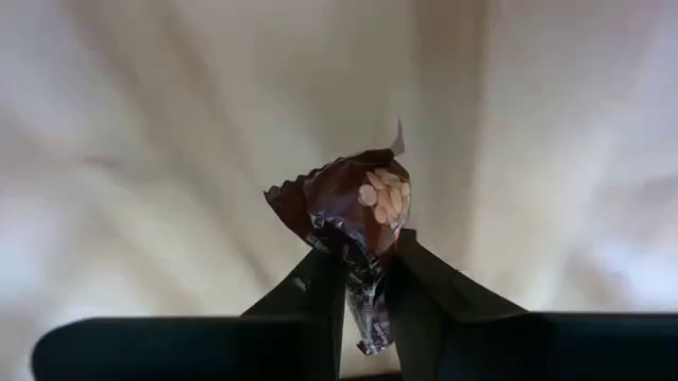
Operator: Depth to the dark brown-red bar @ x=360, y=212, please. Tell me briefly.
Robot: That's 3.2 inches.
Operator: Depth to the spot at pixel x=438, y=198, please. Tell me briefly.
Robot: That's 5.0 inches.
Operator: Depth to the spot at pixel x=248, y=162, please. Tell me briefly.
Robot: That's 4.5 inches.
